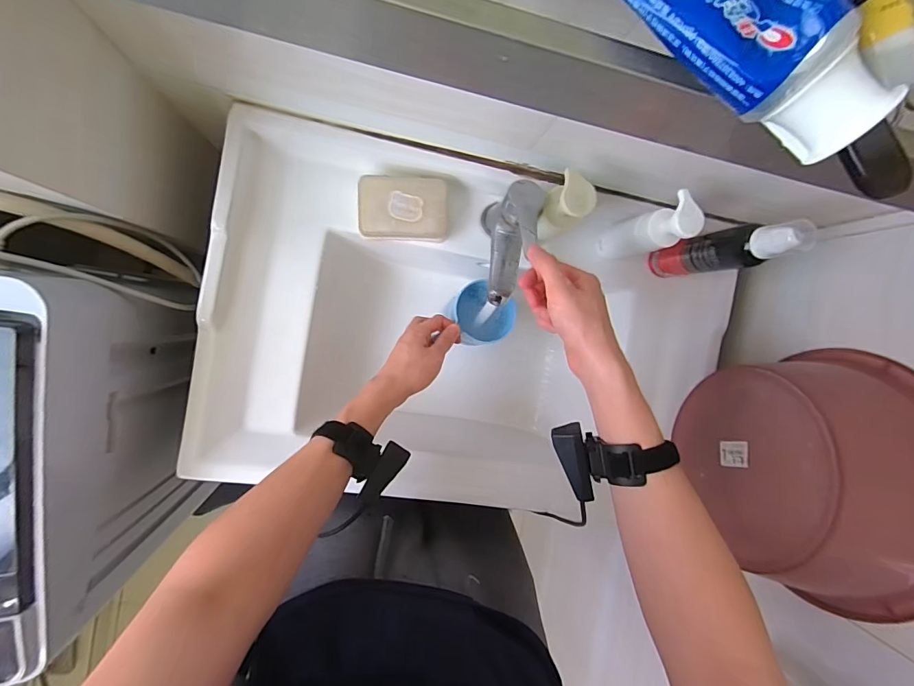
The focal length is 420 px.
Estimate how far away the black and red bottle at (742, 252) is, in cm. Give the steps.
Edges: (648, 260), (815, 236)
True span ≈ 21.4 cm
Apparent span = √((815 − 648)² + (260 − 236)²) = 169 px
Depth = focal length × true span / apparent span = 420 × 21.4 / 169 = 53.2 cm
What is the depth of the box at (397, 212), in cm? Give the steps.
Edges: (357, 208), (448, 208)
True span ≈ 12.0 cm
Apparent span = 448 − 357 = 91 px
Depth = focal length × true span / apparent span = 420 × 12.0 / 91 = 55.4 cm
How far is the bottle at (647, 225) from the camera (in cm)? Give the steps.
Edges: (603, 257), (698, 205)
True span ≈ 14.2 cm
Apparent span = √((698 − 603)² + (257 − 205)²) = 108 px
Depth = focal length × true span / apparent span = 420 × 14.2 / 108 = 55.2 cm
